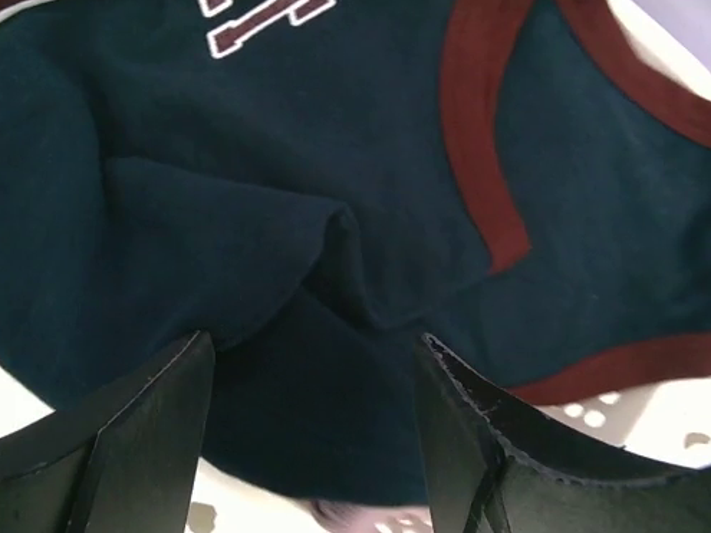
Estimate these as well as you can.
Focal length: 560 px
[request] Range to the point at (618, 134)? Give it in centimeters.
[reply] ~22.4 centimeters.
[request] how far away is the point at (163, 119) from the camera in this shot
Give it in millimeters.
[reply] ~206 millimeters.
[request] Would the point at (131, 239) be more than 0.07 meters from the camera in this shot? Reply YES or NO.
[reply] YES.
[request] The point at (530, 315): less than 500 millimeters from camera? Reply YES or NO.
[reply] YES.
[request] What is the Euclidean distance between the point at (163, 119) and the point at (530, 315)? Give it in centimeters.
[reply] ~15.9 centimeters.
